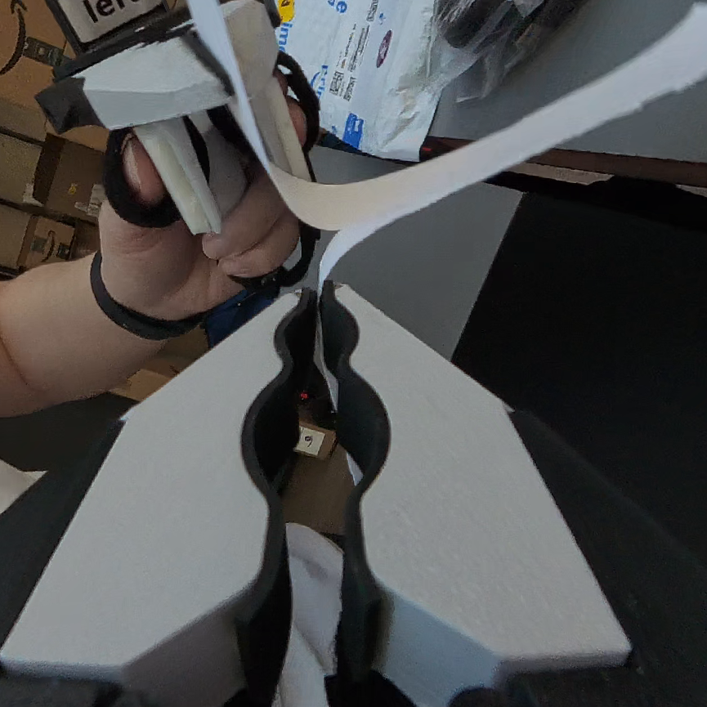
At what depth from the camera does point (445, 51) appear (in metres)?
0.352

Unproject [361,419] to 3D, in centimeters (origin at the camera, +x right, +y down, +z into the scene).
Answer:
(0.1, 1.0, 10.1)

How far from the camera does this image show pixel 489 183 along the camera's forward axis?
337mm

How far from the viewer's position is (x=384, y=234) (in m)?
0.446

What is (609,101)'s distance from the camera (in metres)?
0.155

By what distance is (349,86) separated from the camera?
52.2cm

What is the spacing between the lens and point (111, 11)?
269 millimetres

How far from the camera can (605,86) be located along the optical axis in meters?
0.162

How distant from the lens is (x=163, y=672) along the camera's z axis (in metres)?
0.065

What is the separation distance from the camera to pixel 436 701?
7.2 cm
